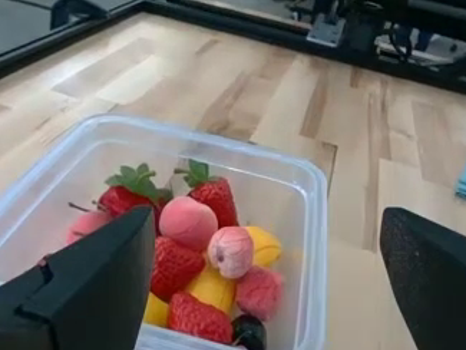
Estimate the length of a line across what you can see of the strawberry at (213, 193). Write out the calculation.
Actual span ~ 4.8 cm
Endpoints: (189, 170), (237, 217)
Span in pixels = sqrt((237 - 189)**2 + (217 - 170)**2) = 67 px
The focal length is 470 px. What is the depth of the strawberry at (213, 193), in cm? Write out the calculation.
Distance = focal length * actual span / span in pixels = 470 * 4.8 / 67 = 33.7 cm
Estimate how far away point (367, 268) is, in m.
0.34
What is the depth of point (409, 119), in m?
0.60
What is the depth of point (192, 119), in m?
0.52
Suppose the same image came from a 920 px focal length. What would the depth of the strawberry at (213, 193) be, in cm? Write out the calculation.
Distance = focal length * actual span / span in pixels = 920 * 4.8 / 67 = 65.9 cm
